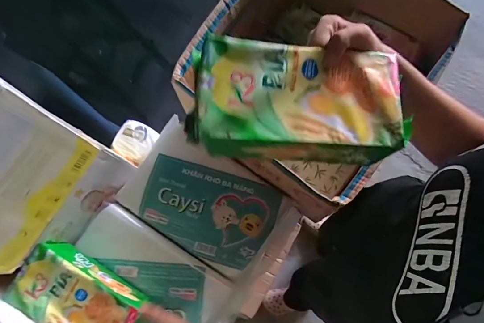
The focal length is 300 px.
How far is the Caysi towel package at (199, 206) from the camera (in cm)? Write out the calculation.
Endpoints: (145, 159), (264, 243)
Physical span ≈ 29.8 cm
Apparent span = √((264 - 145)² + (243 - 159)²) = 146 px
Distance from the camera = focal length × physical span / apparent span = 300 × 29.8 / 146 = 61.2 cm
